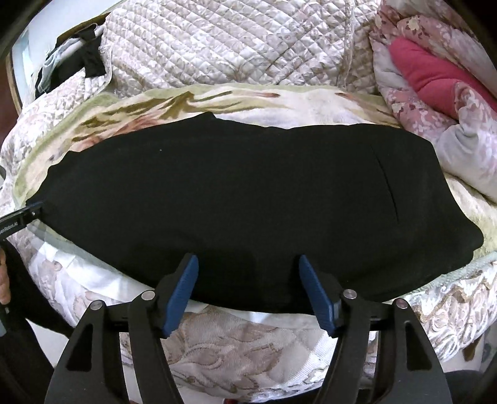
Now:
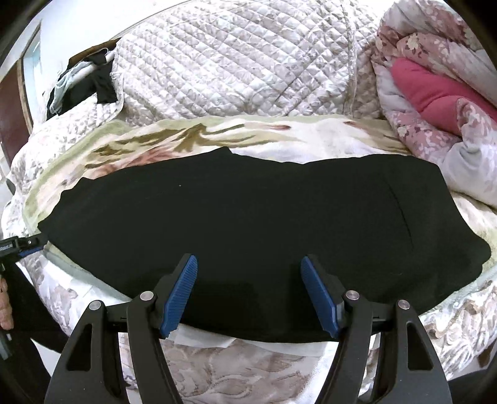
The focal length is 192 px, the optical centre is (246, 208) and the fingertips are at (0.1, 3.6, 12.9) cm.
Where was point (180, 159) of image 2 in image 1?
[164, 126]
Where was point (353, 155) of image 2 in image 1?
[340, 123]
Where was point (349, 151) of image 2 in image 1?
[337, 120]
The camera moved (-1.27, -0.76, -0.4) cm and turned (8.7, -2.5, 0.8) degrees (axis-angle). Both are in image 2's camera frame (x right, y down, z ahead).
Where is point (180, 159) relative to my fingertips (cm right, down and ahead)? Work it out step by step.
Same point in image 1: (164, 126)
Lens distortion: too large to triangulate
Estimated depth ≈ 26.8 cm
Right of the camera ≈ -9.9 cm
Down from the camera ≈ -7.3 cm
Offset = (right, down, depth) − fingertips = (-9.9, -7.3, 26.8) − (0.1, 3.6, 12.9) = (-10.0, -10.9, 13.9) cm
If I closed now, would that point be between the fingertips? no
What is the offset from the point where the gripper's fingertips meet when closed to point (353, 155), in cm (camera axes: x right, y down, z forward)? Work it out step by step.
Same point in image 1: (340, 123)
Lens distortion: too large to triangulate
Estimated depth ≈ 23.6 cm
Right of the camera ≈ 15.1 cm
Down from the camera ≈ -7.6 cm
Offset = (right, down, depth) − fingertips = (15.1, -7.6, 23.6) − (0.1, 3.6, 12.9) = (15.0, -11.2, 10.7) cm
If I closed now, would that point be between the fingertips? no
